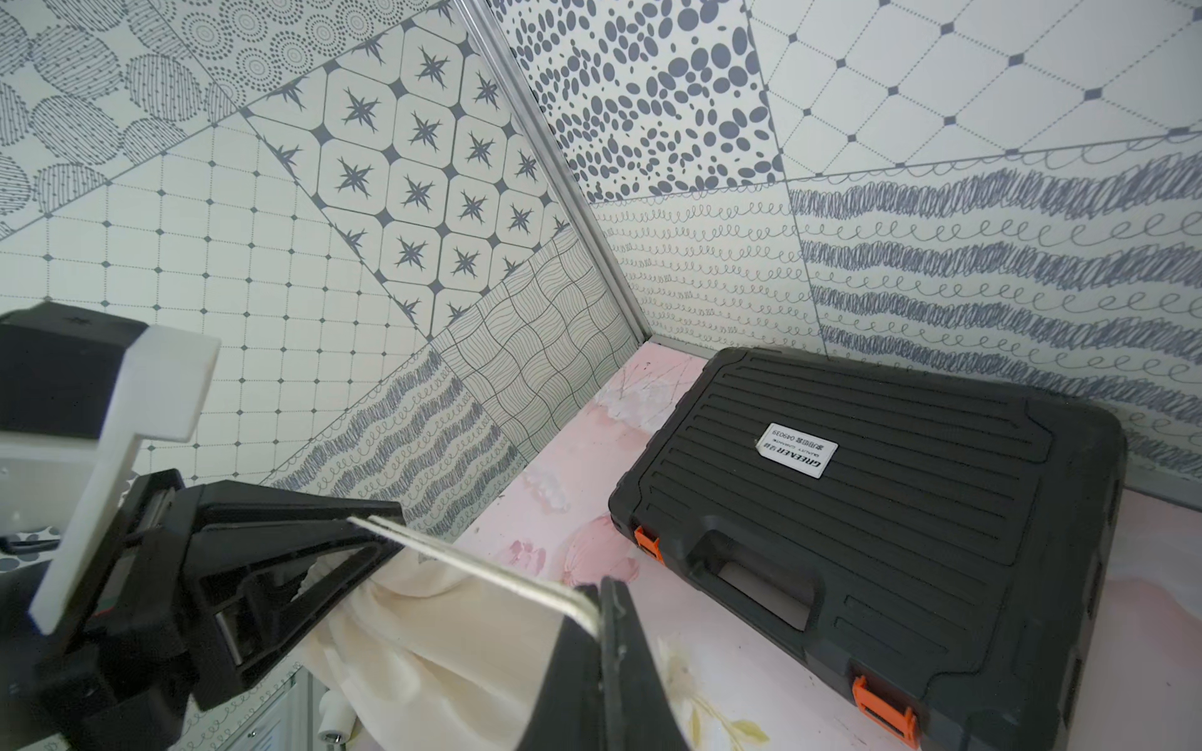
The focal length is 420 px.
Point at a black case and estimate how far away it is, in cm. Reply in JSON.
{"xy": [941, 546], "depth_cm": 31.3}
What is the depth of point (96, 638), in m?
0.130
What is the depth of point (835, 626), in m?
0.310
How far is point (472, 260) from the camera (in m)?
0.678
